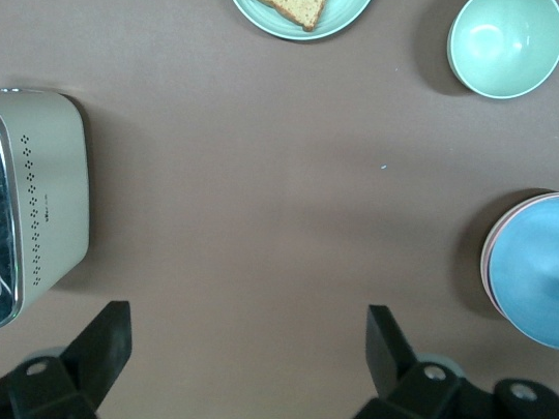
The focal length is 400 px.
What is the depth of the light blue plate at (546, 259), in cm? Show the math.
Real span ~ 20.7 cm
Edges: (546, 200), (546, 345)
Apparent span = 345 - 200 = 145 px
Depth = focal length * real span / apparent span = 400 * 20.7 / 145 = 57.1 cm
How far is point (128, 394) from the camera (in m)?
0.635
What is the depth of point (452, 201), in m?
0.565
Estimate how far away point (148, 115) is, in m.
0.546
